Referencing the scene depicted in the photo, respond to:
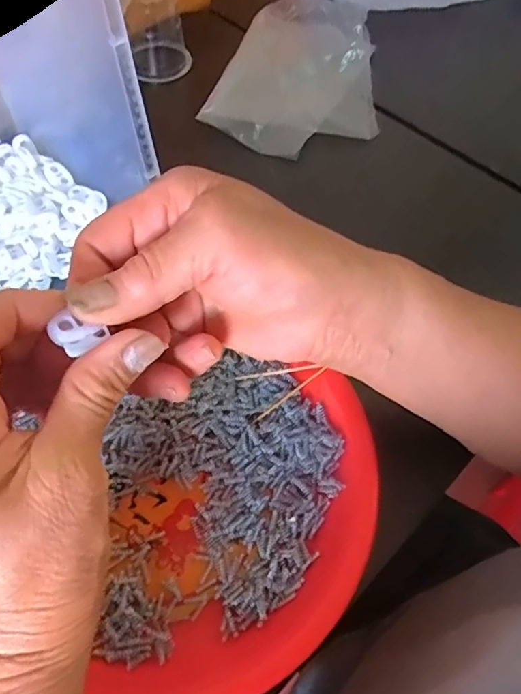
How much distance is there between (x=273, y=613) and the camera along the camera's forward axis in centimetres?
26.0

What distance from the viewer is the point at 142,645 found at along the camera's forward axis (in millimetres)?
252

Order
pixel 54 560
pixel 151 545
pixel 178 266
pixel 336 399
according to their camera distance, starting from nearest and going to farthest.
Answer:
pixel 54 560 < pixel 178 266 < pixel 151 545 < pixel 336 399

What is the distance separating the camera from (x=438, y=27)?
0.672m

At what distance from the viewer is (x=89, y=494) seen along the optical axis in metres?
0.180

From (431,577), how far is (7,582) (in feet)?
1.180

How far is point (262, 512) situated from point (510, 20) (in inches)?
25.32

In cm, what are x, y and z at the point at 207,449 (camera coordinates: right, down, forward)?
(-3.0, 5.9, 30.5)

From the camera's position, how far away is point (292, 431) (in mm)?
309

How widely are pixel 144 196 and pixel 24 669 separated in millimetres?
175

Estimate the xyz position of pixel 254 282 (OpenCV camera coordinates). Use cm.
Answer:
(-0.2, -2.5, 20.5)

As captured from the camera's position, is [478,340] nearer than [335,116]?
Yes

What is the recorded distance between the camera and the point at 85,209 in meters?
0.367

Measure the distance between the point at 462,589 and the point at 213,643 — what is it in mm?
171

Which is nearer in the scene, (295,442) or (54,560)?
(54,560)

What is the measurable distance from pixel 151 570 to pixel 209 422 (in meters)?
0.084

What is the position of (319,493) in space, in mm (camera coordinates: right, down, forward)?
(32, 80, 294)

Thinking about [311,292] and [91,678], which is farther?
[91,678]

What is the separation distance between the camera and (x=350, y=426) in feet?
0.995

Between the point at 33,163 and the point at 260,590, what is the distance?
31.6cm

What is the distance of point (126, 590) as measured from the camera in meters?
0.266

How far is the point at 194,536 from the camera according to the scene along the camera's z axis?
284mm

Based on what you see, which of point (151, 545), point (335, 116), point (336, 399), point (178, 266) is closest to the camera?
point (178, 266)
